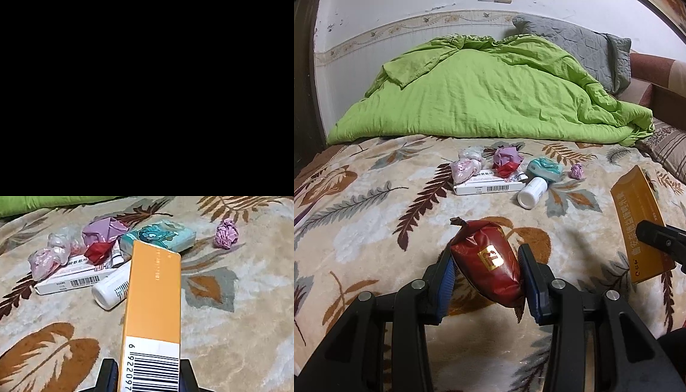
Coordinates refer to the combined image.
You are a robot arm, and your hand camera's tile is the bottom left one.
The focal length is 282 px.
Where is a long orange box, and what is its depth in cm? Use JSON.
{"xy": [150, 340], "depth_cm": 11.1}
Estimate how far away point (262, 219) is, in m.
0.313
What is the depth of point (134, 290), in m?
0.120
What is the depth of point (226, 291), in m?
0.257
